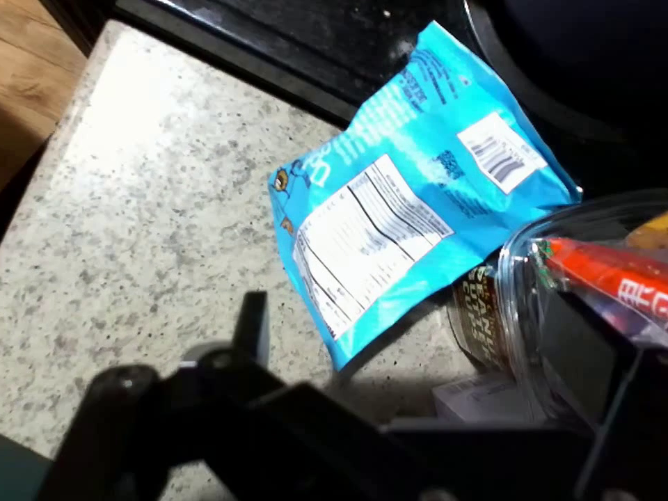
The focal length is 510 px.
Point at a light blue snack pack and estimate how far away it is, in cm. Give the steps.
Position in the image: (389, 208)
Edges: (284, 266), (516, 103)
Size in pixels = sqrt((516 - 284)**2 + (266 - 103)**2) = 284 px
Real size ~ 15.2 cm
Distance = focal length * real size / size in pixels = 510 * 15.2 / 284 = 27.3 cm
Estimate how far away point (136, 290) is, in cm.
34.4
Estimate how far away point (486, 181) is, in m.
0.261
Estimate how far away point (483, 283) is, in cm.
29.2
